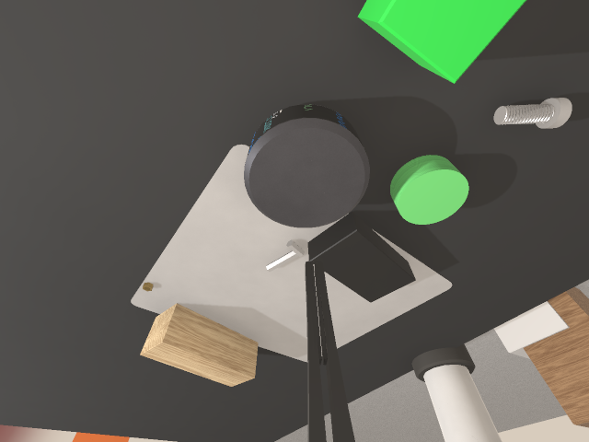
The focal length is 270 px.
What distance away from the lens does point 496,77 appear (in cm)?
17.0

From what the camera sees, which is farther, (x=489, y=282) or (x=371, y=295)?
(x=489, y=282)

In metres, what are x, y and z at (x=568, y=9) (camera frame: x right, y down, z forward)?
(0.152, -0.117, 0.148)

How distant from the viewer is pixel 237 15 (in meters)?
0.149

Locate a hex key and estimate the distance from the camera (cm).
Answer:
[286, 257], 26.7 cm

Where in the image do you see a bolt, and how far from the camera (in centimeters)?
[536, 113], 17.1 centimeters

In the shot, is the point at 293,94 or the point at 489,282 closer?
the point at 293,94

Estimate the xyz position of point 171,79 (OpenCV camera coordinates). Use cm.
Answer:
(-7.8, -9.0, 16.9)

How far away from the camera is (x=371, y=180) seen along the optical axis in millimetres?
218

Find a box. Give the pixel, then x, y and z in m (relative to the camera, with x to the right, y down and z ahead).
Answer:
[360,259], at (0.059, 0.034, 0.241)

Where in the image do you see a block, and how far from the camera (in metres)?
(201, 346), 0.322 metres

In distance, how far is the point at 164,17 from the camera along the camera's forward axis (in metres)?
0.149

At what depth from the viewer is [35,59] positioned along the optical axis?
0.161 m

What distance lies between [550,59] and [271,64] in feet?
0.562

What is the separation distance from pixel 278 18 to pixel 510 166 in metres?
0.202

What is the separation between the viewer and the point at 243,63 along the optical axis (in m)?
0.164

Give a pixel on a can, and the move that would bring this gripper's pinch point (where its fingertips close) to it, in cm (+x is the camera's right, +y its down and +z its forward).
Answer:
(306, 167), offset (-0.1, -5.3, 5.4)

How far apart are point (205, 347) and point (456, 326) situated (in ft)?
1.102

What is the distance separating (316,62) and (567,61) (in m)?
0.155

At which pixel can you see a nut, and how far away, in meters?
(147,286), 0.298 meters

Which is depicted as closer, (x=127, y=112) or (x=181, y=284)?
(x=127, y=112)

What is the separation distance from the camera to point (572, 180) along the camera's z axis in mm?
219

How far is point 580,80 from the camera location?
171mm
